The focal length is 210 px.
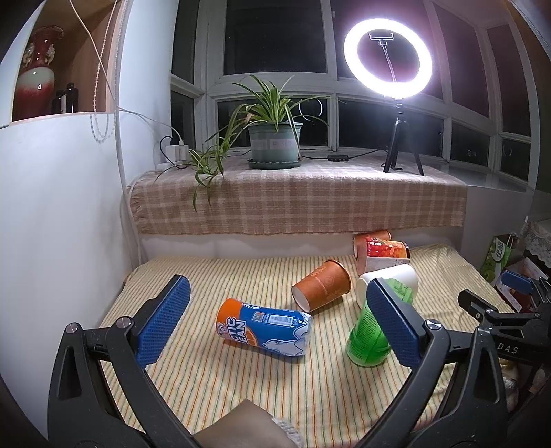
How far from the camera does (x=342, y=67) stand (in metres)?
0.930

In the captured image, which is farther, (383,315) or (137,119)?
(137,119)

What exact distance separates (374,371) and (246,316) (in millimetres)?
198

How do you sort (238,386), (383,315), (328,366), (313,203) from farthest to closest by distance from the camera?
(313,203), (328,366), (238,386), (383,315)

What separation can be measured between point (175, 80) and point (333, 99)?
0.818 meters

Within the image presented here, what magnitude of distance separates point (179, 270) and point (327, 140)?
41.19 inches

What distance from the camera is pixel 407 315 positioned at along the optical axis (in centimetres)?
6.9

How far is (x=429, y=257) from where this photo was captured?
0.440 m

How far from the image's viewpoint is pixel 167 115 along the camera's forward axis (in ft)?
2.040

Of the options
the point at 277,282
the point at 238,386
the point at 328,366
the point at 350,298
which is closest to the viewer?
the point at 238,386

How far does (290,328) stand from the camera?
0.237 meters

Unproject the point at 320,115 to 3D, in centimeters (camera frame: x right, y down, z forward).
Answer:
(25.1, -59.0, 109.3)

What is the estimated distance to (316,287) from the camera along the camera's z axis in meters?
0.325

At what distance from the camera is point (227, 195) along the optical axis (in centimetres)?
45.2

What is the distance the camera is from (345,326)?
300 millimetres

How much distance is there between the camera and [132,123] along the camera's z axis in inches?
17.32

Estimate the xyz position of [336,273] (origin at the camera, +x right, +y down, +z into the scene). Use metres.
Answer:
(0.101, 0.092, 0.340)

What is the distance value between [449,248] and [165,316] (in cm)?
67.9

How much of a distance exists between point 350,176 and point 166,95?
0.671 m

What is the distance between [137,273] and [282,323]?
401 millimetres

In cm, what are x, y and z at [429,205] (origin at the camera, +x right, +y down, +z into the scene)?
(40.8, -3.5, 45.8)

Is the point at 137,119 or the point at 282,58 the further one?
the point at 282,58

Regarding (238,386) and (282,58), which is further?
(282,58)
